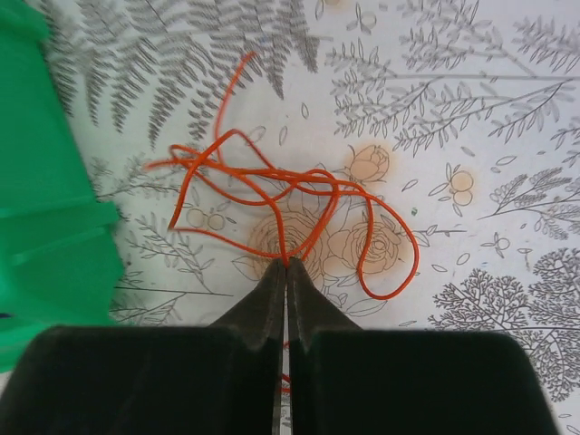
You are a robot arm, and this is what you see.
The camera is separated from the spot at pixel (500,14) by 15.6 cm.
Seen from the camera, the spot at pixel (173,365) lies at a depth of 3.2 cm.
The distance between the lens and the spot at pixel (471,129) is 16.4 cm.
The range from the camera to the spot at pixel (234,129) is 17.0 cm.
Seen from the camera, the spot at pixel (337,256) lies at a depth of 17.6 cm.
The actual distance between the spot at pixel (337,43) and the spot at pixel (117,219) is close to 13.3 cm.
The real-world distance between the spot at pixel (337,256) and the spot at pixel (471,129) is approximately 8.6 cm.
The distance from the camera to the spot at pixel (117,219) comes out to 17.2 cm.
